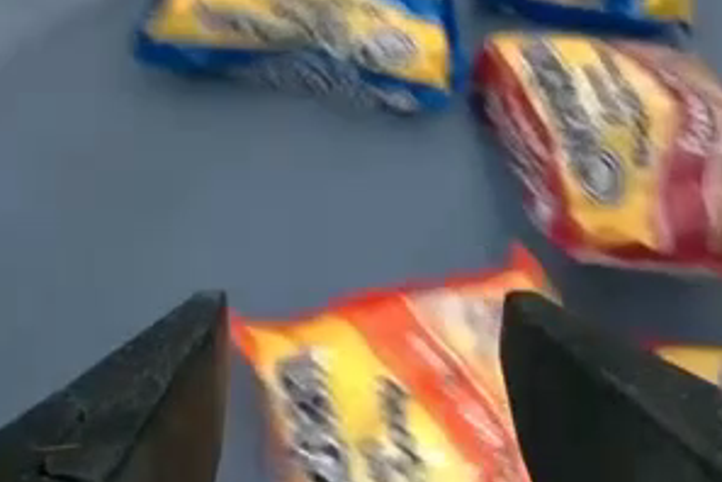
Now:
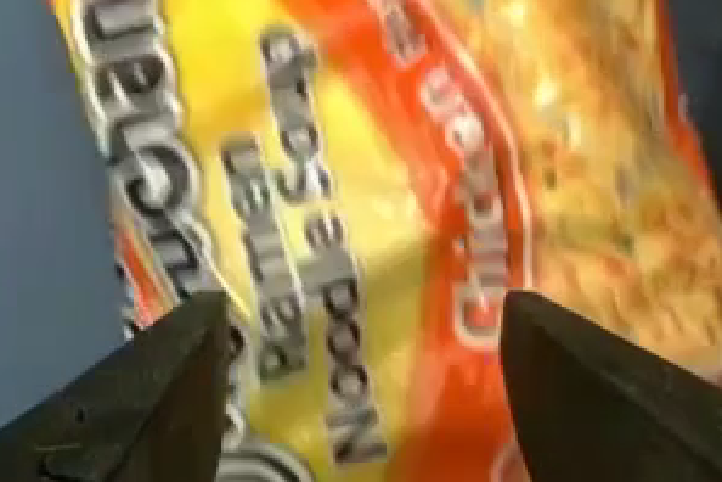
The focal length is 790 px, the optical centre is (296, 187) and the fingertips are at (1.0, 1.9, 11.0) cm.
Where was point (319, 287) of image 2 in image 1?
out of view
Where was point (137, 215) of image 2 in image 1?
out of view
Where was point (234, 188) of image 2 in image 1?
[370, 467]
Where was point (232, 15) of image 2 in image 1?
[358, 372]
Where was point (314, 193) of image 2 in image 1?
[415, 470]
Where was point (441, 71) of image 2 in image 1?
[473, 400]
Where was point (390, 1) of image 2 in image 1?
[441, 362]
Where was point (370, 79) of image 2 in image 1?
[436, 405]
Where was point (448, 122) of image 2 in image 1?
[481, 429]
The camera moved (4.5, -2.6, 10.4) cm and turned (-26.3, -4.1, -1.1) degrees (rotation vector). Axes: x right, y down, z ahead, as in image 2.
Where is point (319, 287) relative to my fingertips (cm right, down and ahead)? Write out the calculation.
In image 1: out of view, so can't triangulate
Estimated depth ≈ 11.9 cm
Right of the camera = (x − centre x) × depth ÷ focal length = (319 − 296) × 11.9 ÷ 790 = 0.3 cm
Down from the camera = (y − centre y) × depth ÷ focal length = (287 − 187) × 11.9 ÷ 790 = 1.5 cm
Offset = (right, down, depth) − fingertips = (0.3, 1.5, 11.9) − (1.0, 1.9, 11.0) = (-0.7, -0.4, 0.9) cm
Between the fingers? maybe
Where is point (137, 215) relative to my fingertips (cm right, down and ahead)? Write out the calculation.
In image 1: out of view, so can't triangulate
Estimated depth ≈ 11.9 cm
Right of the camera = (x − centre x) × depth ÷ focal length = (137 − 296) × 11.9 ÷ 790 = -2.4 cm
Down from the camera = (y − centre y) × depth ÷ focal length = (215 − 187) × 11.9 ÷ 790 = 0.4 cm
Offset = (right, down, depth) − fingertips = (-2.4, 0.4, 11.9) − (1.0, 1.9, 11.0) = (-3.4, -1.5, 0.9) cm
Between the fingers? maybe
